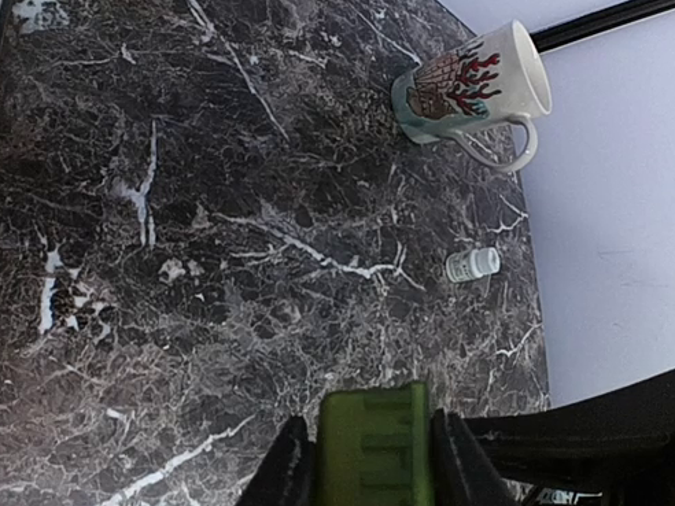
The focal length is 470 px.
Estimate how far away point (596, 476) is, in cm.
11.1
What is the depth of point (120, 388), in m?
0.193
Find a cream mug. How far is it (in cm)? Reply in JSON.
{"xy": [487, 84], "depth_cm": 39.3}
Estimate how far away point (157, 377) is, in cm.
21.0
